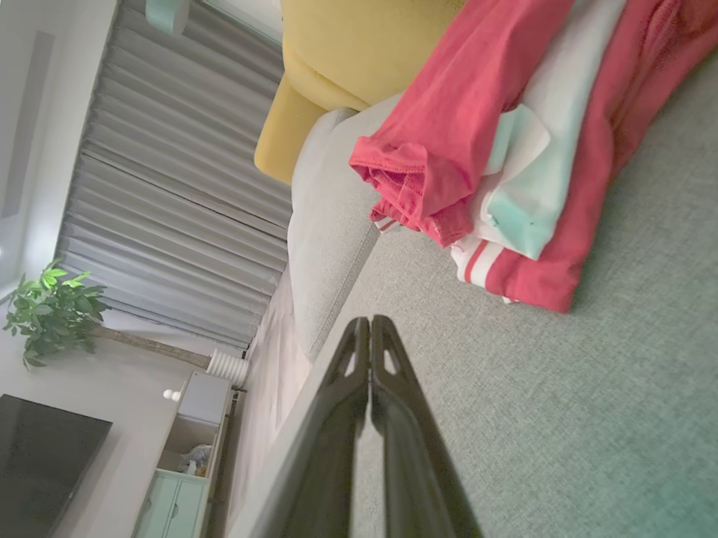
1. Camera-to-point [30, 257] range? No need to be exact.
3.4 m.
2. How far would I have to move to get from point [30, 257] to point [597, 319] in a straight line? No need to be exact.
4.6 m.
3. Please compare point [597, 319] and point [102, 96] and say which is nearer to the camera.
Point [597, 319].
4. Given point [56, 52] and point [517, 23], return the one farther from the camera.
Point [56, 52].
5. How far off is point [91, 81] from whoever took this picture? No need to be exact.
3.1 m.
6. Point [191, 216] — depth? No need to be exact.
3.6 m.
